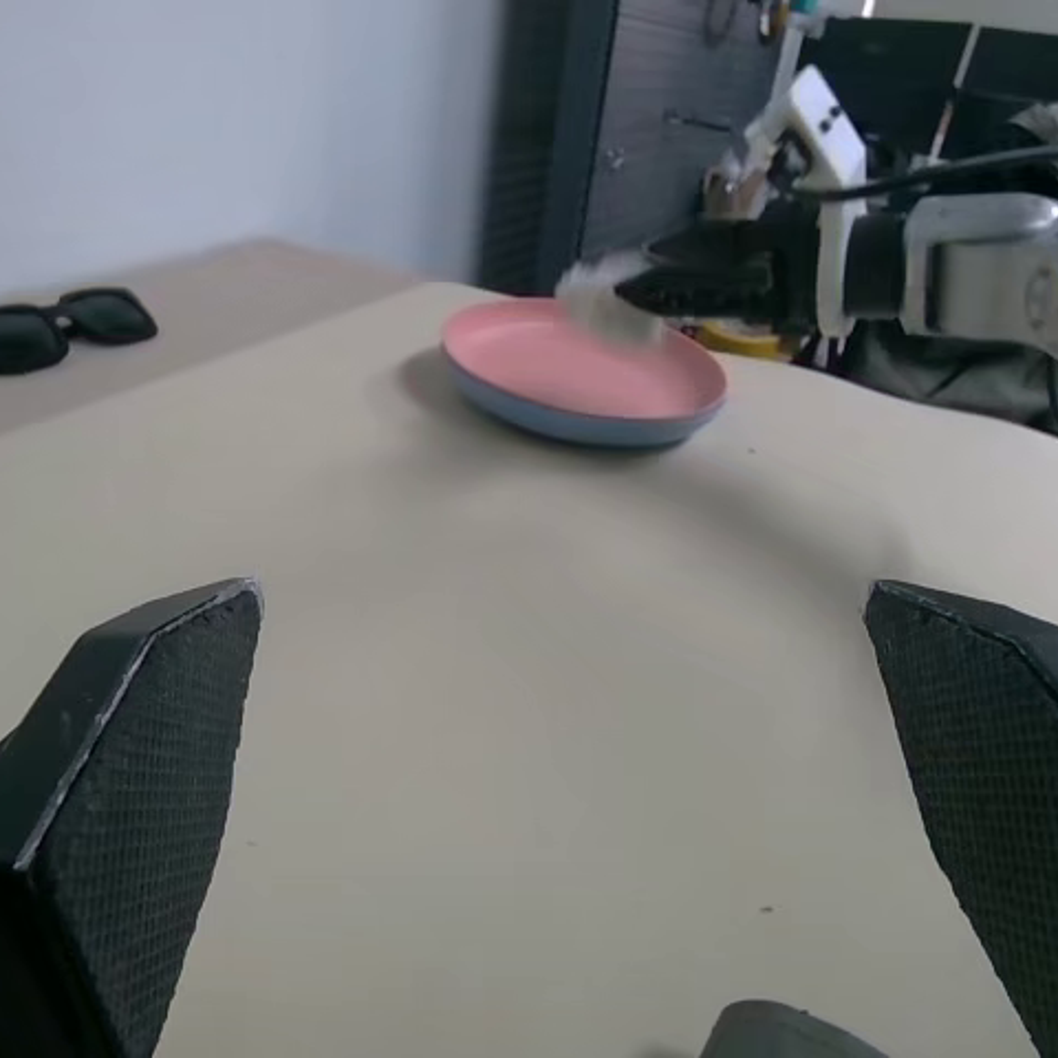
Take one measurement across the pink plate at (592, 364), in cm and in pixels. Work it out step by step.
Physical size ≈ 18.8 cm
Endpoints: (448, 328), (722, 398)
Size in pixels = sqrt((722 - 448)^2 + (398 - 328)^2) = 283 px
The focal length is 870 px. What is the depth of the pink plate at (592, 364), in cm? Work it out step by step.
Depth = focal length * physical size / size in pixels = 870 * 18.8 / 283 = 57.8 cm
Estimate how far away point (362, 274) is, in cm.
79.8
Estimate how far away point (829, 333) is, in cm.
40.1
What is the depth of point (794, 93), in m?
0.366
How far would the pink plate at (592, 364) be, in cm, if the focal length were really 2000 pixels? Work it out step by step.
Depth = focal length * physical size / size in pixels = 2000 * 18.8 / 283 = 132.9 cm
